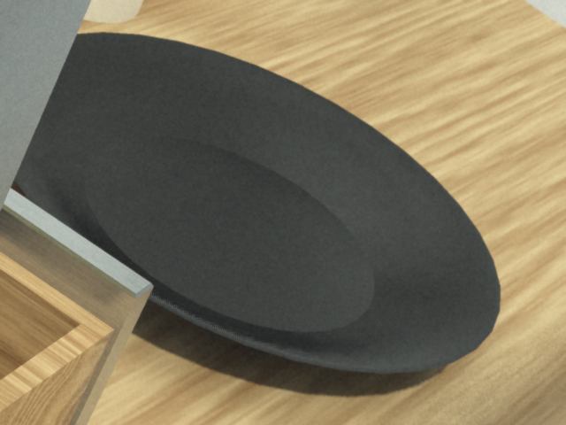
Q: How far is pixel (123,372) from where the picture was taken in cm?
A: 79.9 cm
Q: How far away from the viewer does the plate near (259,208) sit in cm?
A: 93.1 cm
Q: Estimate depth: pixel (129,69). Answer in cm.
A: 95.6 cm
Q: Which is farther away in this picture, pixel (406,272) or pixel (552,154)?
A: pixel (552,154)
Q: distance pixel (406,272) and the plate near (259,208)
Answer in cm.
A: 6.7 cm
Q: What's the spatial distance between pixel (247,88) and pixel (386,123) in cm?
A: 10.1 cm
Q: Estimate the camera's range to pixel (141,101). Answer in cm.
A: 95.2 cm
